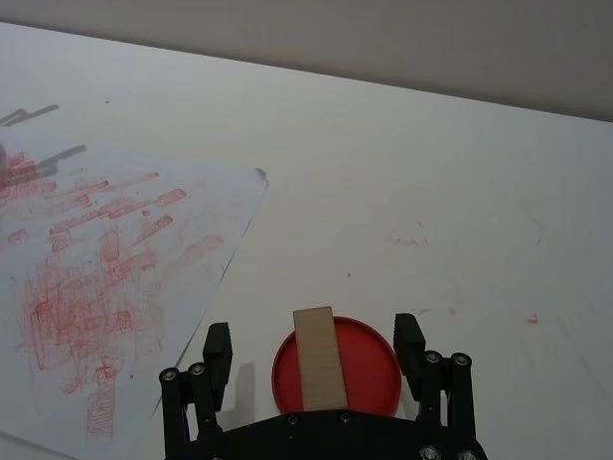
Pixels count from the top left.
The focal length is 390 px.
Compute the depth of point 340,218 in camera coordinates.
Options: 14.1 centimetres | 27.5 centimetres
27.5 centimetres
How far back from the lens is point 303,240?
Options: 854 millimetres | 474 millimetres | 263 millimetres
263 millimetres
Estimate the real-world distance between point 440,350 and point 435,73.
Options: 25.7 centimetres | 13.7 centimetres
25.7 centimetres
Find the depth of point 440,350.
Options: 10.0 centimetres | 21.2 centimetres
21.2 centimetres
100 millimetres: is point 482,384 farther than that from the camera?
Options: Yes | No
Yes
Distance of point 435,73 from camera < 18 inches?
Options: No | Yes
Yes
